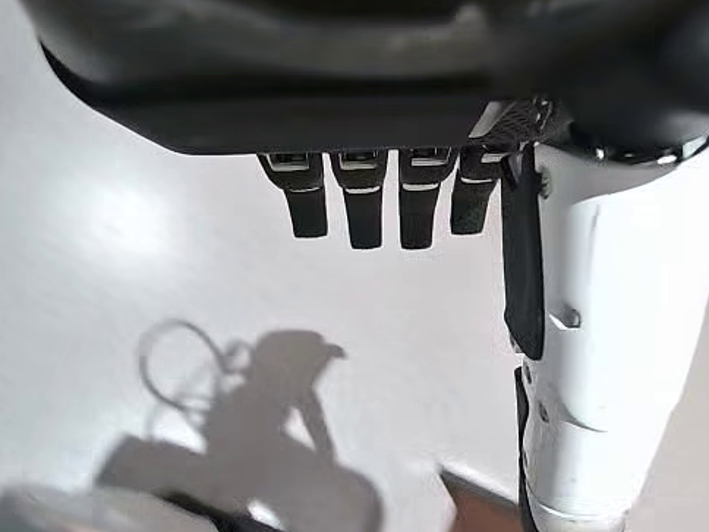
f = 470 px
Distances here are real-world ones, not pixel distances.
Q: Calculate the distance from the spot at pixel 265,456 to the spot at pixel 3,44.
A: Approximately 58.3 cm.
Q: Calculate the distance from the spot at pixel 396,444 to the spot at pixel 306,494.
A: Approximately 11.9 cm.
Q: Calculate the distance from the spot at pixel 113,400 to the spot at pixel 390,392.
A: Approximately 31.1 cm.
